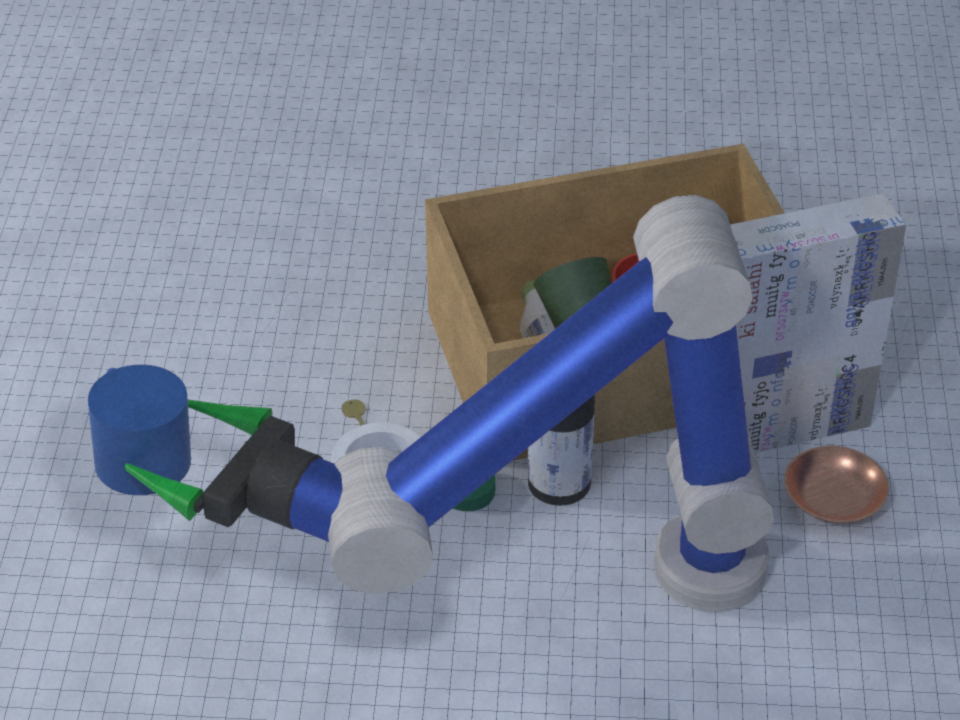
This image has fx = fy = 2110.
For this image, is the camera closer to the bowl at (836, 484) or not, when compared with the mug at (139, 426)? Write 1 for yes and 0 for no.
0
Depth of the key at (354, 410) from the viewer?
7.7 feet.
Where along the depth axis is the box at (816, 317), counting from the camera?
I'd estimate 7.2 feet.
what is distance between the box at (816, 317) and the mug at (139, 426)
It comes to 2.4 feet.
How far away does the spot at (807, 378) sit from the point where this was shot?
7.4 feet from the camera.
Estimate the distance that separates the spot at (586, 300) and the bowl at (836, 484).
They're about 1.1 feet apart.
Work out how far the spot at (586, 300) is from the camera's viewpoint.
The spot at (586, 300) sits about 7.5 feet away.
